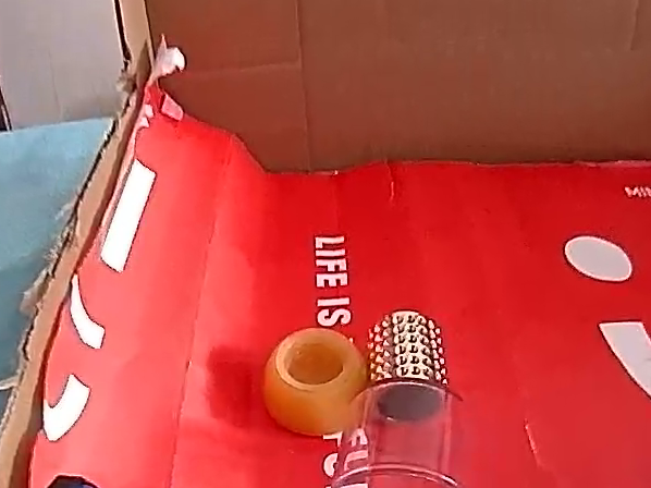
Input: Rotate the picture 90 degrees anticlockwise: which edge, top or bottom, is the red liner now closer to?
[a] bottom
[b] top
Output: [b]
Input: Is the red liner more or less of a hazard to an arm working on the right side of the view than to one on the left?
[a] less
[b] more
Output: [b]
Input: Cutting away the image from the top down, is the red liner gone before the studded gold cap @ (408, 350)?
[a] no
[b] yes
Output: [b]
